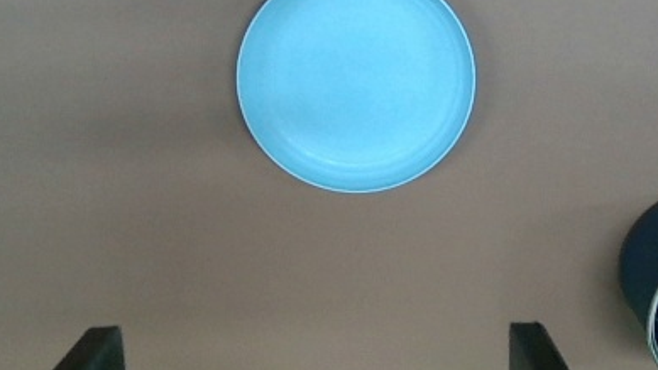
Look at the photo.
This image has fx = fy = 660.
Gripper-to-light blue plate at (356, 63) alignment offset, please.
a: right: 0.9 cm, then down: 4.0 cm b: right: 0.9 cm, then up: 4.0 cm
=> b
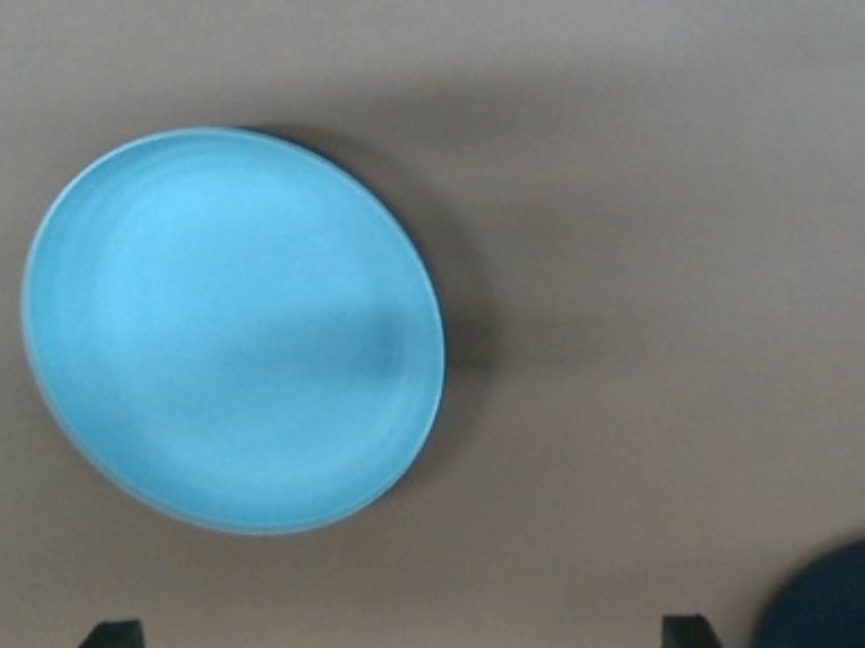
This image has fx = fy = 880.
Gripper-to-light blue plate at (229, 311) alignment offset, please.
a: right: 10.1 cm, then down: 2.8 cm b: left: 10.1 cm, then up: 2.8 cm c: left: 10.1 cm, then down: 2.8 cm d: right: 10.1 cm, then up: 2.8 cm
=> b
